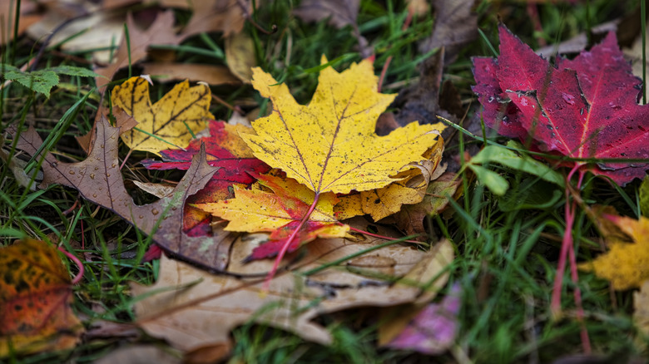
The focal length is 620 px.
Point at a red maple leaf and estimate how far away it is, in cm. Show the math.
Location: (221, 180)
Endpoints: (183, 228), (238, 129)
Apparent size = sqrt((238 - 183)^2 + (228 - 129)^2) = 113 px
Actual size ≈ 6.1 cm
Distance = focal length * actual size / apparent size = 620 * 6.1 / 113 = 33.5 cm
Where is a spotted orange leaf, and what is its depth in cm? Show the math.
Location: (278, 213)
Endpoints: (196, 206), (348, 226)
Apparent size = sqrt((348 - 196)^2 + (226 - 206)^2) = 153 px
Actual size ≈ 7.5 cm
Distance = focal length * actual size / apparent size = 620 * 7.5 / 153 = 30.4 cm
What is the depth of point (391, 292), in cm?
27.2
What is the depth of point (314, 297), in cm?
27.1
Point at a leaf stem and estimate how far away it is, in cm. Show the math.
Location: (573, 263)
Endpoints: (575, 164), (585, 352)
Apparent size = sqrt((585 - 575)^2 + (352 - 164)^2) = 188 px
Actual size ≈ 8.4 cm
Distance = focal length * actual size / apparent size = 620 * 8.4 / 188 = 27.7 cm
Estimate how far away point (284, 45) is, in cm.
44.5
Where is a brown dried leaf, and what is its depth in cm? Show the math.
Location: (286, 290)
Endpoints: (136, 312), (451, 258)
Apparent size = sqrt((451 - 136)^2 + (312 - 258)^2) = 320 px
Actual size ≈ 13.9 cm
Distance = focal length * actual size / apparent size = 620 * 13.9 / 320 = 26.9 cm
